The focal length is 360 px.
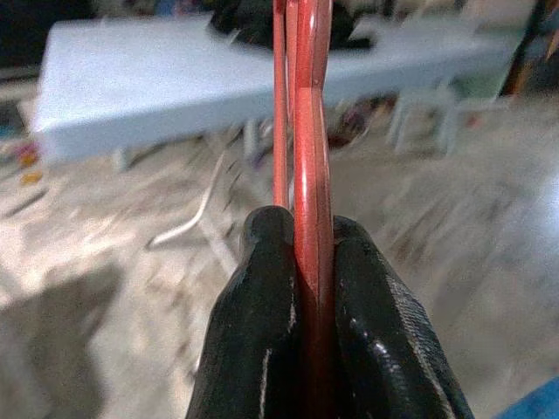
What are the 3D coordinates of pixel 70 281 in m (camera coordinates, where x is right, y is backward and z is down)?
(-0.657, -1.092, 0.229)

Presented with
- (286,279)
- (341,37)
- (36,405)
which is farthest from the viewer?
(36,405)

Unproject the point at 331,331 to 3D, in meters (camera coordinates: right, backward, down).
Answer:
(0.009, -0.065, 0.023)

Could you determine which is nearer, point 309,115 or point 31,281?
point 309,115

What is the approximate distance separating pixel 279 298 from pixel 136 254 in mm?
1247

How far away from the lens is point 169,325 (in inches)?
38.39

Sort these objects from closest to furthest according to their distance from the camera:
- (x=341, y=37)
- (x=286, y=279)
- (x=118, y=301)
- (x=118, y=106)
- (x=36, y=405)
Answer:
(x=286, y=279) < (x=118, y=106) < (x=341, y=37) < (x=36, y=405) < (x=118, y=301)

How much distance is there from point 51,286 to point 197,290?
17.53 inches

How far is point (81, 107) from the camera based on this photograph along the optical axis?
0.392 meters

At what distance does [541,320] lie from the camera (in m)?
0.999

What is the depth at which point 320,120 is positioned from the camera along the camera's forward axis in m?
0.085

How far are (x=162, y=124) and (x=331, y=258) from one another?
0.382 m

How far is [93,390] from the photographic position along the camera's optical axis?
0.834 metres

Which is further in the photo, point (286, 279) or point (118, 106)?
point (118, 106)

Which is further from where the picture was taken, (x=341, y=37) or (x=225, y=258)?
(x=225, y=258)

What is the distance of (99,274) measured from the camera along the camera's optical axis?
1118 millimetres

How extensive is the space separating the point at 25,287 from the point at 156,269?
1.247ft

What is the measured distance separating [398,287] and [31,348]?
112.8 cm

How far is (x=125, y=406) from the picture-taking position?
810 millimetres

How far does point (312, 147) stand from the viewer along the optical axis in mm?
79

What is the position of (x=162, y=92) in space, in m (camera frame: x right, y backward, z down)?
(-0.146, -0.430, -0.138)

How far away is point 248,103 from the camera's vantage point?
440 millimetres

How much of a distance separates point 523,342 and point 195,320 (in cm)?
88.4
